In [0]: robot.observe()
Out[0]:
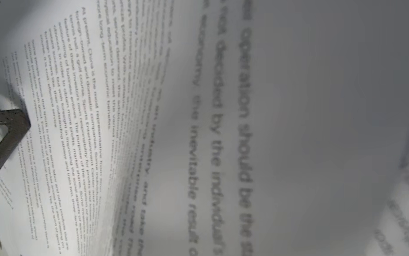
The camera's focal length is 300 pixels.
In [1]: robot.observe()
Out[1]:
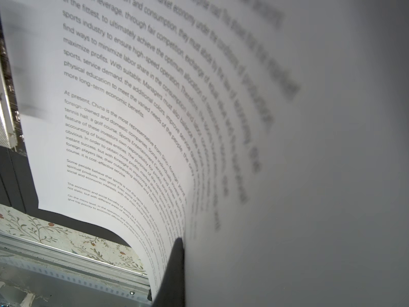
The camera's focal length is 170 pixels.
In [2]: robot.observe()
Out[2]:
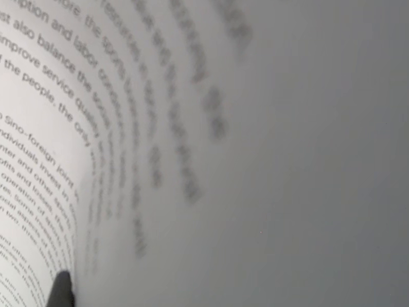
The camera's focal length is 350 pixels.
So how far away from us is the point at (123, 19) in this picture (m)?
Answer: about 0.080 m
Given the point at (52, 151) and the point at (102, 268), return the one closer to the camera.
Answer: the point at (102, 268)
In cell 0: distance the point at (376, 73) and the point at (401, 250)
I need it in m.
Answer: about 0.043 m
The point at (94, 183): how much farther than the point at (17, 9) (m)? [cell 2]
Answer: about 0.027 m
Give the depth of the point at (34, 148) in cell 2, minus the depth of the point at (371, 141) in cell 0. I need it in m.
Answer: 0.023 m
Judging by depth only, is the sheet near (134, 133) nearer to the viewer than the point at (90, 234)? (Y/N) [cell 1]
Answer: Y
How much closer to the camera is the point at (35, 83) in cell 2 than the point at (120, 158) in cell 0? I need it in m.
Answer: 0.050 m
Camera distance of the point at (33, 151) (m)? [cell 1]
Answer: about 0.135 m
